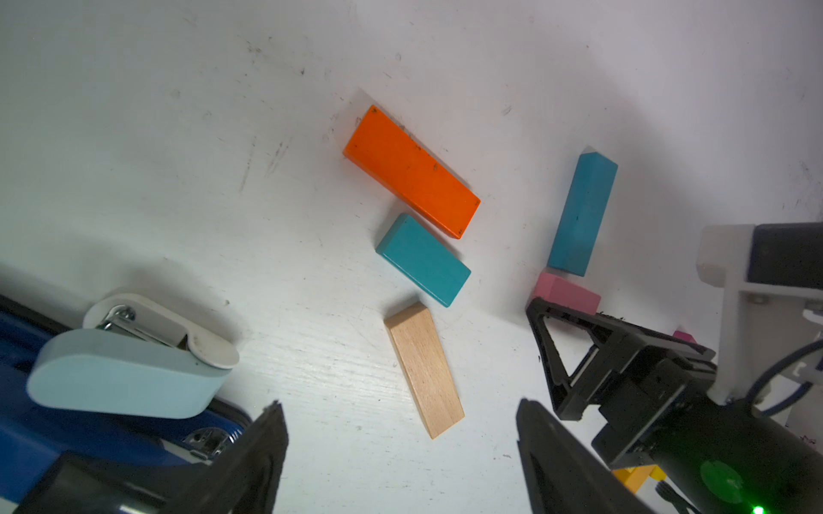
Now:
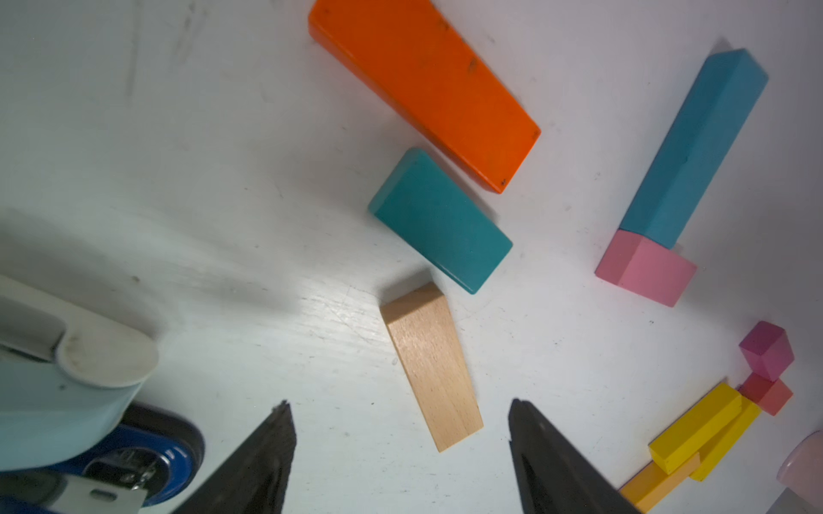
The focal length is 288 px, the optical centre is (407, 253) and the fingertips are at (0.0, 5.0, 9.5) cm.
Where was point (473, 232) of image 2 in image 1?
[445, 264]
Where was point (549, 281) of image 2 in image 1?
[502, 300]
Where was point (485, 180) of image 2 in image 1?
[449, 231]
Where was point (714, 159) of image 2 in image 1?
[597, 216]
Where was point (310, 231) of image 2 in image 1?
[339, 267]
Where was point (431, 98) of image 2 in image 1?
[413, 186]
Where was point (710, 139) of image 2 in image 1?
[590, 203]
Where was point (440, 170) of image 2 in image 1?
[421, 226]
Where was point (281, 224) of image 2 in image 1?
[321, 263]
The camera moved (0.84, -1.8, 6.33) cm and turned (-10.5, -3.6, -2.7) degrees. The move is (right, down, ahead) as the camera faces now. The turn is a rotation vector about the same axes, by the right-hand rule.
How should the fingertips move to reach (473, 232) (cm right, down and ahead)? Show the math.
Match in image 1: (445, 264)
Lens distortion: small, but non-square pixels can throw off triangulation
Estimated depth: about 12.4 cm
Right of the camera = (x - centre x) * depth / focal length = (473 - 407) * 12.4 / 288 = 2.8 cm
Down from the camera = (y - centre y) * depth / focal length = (232 - 253) * 12.4 / 288 = -0.9 cm
From the fingertips = (right, down, depth) - fingertips = (2.8, -0.9, 12.4) - (0.0, 5.0, 9.5) = (2.8, -5.9, 2.9) cm
Between the fingers? no
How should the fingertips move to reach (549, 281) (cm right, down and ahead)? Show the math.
Match in image 1: (502, 300)
Lens distortion: small
Without the rotation = (502, 300) rotated by (10.5, 3.6, 2.7) degrees = (520, 252)
Parallax in x = 520 - 549 = -29 px
Pixels from centre = 520 - 407 = 113 px
Depth = (focal length * move right - pixels from centre * move ahead) / parallax = (288 * 0.84 - 113 * 6.33) / (-29) = (241.92 - 715.29) / (-29) = -473.37 / (-29) = 16.3 cm
Right of the camera = (x - centre x) * depth / focal length = (549 - 407) * 16.3 / 288 = 8.0 cm
Down from the camera = (y - centre y) * depth / focal length = (281 - 253) * 16.3 / 288 = 1.6 cm
From the fingertips = (right, down, depth) - fingertips = (8.0, 1.6, 16.3) - (0.0, 5.0, 9.5) = (8.0, -3.4, 6.8) cm
Between the fingers? no
